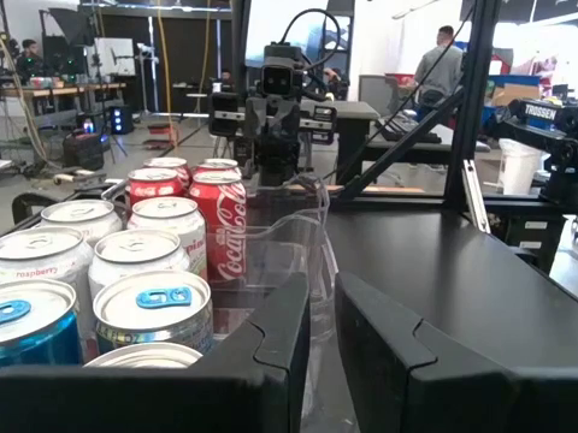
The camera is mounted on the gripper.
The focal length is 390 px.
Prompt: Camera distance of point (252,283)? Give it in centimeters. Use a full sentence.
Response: The distance between the lens and point (252,283) is 45.7 cm.

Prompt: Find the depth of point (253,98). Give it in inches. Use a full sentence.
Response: Along the camera's viewing axis, point (253,98) is 21.9 in out.

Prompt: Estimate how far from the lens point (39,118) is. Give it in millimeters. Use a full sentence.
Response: Looking through the camera, point (39,118) is about 3764 mm away.

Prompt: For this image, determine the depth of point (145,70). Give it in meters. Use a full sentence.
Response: Point (145,70) has a depth from the camera of 3.991 m.

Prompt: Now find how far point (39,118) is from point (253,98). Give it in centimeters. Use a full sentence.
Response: A straight line from point (253,98) to point (39,118) would be 406.1 cm long.

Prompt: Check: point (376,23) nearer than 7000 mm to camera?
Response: Yes.

